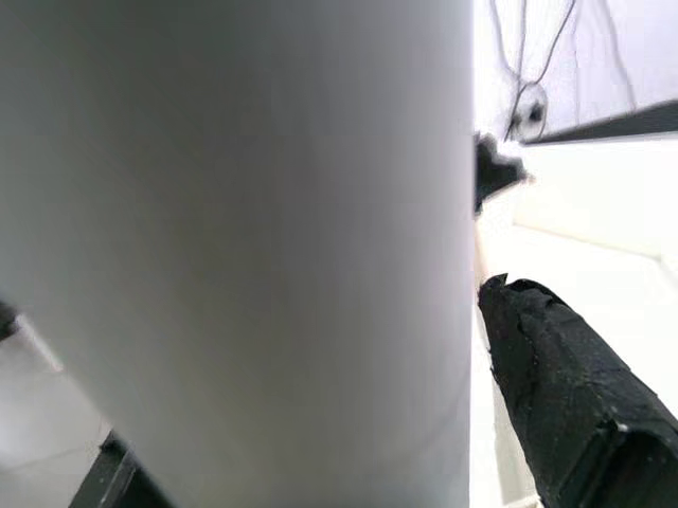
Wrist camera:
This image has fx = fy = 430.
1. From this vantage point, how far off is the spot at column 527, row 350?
Around 7.4 cm.
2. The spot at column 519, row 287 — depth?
9.4 cm from the camera.
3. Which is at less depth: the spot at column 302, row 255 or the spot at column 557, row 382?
The spot at column 302, row 255 is nearer.
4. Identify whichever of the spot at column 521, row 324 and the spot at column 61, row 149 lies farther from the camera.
Probably the spot at column 521, row 324.
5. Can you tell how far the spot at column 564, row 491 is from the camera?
Approximately 6.9 cm.
